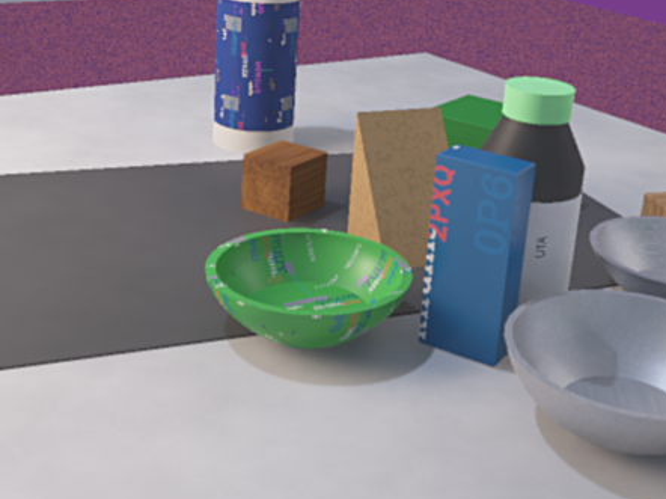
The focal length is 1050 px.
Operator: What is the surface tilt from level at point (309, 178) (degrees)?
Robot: 90
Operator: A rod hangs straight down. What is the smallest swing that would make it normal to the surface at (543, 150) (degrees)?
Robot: 63
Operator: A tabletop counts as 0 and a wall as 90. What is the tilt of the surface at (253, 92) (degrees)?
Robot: 90
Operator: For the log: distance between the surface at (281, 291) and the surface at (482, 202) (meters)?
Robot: 0.111
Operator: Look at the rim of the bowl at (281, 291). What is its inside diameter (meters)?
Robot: 0.081
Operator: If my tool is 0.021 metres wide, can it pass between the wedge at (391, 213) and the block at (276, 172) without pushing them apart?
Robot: Yep.
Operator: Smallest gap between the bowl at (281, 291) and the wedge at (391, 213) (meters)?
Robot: 0.032
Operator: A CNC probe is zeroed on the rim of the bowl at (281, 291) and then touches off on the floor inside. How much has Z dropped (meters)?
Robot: 0.020
